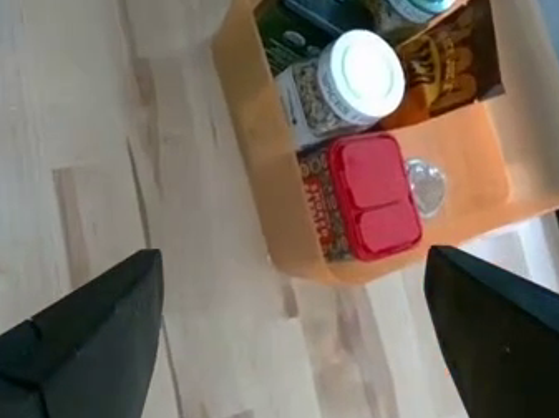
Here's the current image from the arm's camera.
<question>Lateral offset direction of the red box at pixel (372, 198) relative to the TCP: left or right?</question>
<answer>Pretty sure it's right.</answer>
<question>Looking at the image, how far left or right of the fingertips is the orange bin at pixel (558, 140)? No need to be exact.</question>
<answer>About 22 cm right, I think.</answer>
<question>How far should the end effector advance along its axis to be level with the red box at pixel (372, 198)? No need to be exact.</question>
<answer>Approximately 16 cm.</answer>
